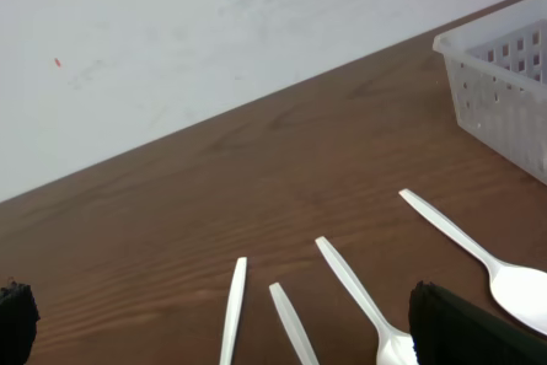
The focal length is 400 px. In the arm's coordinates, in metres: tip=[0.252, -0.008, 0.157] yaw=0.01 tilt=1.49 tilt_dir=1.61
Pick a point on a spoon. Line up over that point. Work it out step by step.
Spoon: pixel (541, 300)
Going straight down, the gripper lands: below the image
Offset right in the image ≈ 0.133 m
Offset up in the image ≈ 0.086 m
Image right, in the arm's axes = (cos(yaw), sin(yaw)) = (cos(0.01), sin(0.01)) = (1.000, 0.010)
Image up, in the arm's axes = (-sin(yaw), cos(yaw)) = (-0.010, 1.000)
Move = offset right * image right + offset up * image up = 0.133 * (1.000, 0.010) + 0.086 * (-0.010, 1.000) = (0.132, 0.087) m
New position = tip + move = (0.252, -0.008) + (0.132, 0.087) = (0.384, 0.079) m
Distance to move = sqrt(0.132^2 + 0.087^2) = 0.158 m
Lined up to begin with (within 0.02 m)? 0.158 >= 0.02, so no
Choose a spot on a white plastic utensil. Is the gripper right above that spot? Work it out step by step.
White plastic utensil: pixel (293, 325)
Going straight down, the gripper lands: below the image
Offset right in the image ≈ -0.008 m
Offset up in the image ≈ 0.114 m
Image right, in the arm's axes = (cos(yaw), sin(yaw)) = (cos(0.01), sin(0.01)) = (1.000, 0.010)
Image up, in the arm's axes = (-sin(yaw), cos(yaw)) = (-0.010, 1.000)
Move = offset right * image right + offset up * image up = -0.008 * (1.000, 0.010) + 0.114 * (-0.010, 1.000) = (-0.009, 0.114) m
New position = tip + move = (0.252, -0.008) + (-0.009, 0.114) = (0.243, 0.106) m
Distance to move = sqrt((-0.009)^2 + 0.114^2) = 0.114 m
Lined up (within 0.02 m)? 0.114 >= 0.02, so no
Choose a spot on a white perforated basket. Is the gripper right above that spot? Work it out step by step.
White perforated basket: pixel (527, 53)
Going straight down, the gripper lands: below the image
Offset right in the image ≈ 0.250 m
Offset up in the image ≈ 0.290 m
Image right, in the arm's axes = (cos(yaw), sin(yaw)) = (cos(0.01), sin(0.01)) = (1.000, 0.010)
Image up, in the arm's axes = (-sin(yaw), cos(yaw)) = (-0.010, 1.000)
Move = offset right * image right + offset up * image up = 0.250 * (1.000, 0.010) + 0.290 * (-0.010, 1.000) = (0.247, 0.292) m
New position = tip + move = (0.252, -0.008) + (0.247, 0.292) = (0.499, 0.284) m
Distance to move = sqrt(0.247^2 + 0.292^2) = 0.382 m
Lined up (within 0.02 m)? 0.382 >= 0.02, so no
